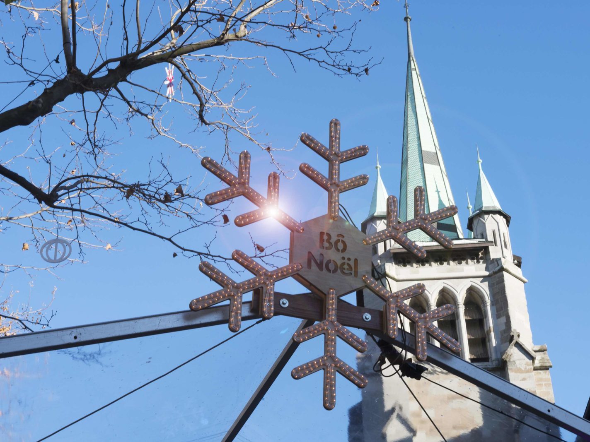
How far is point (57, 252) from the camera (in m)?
7.770
